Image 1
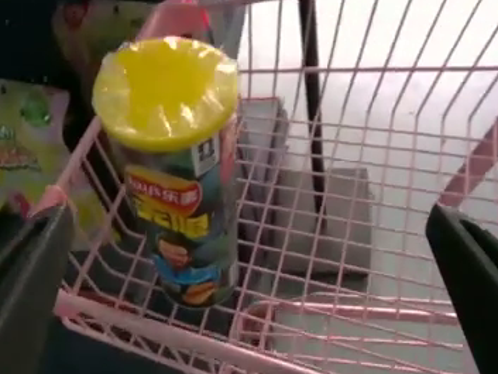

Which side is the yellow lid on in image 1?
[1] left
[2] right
1

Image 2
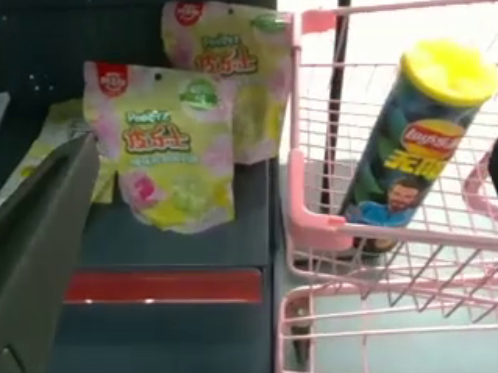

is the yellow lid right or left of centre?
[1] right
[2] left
1

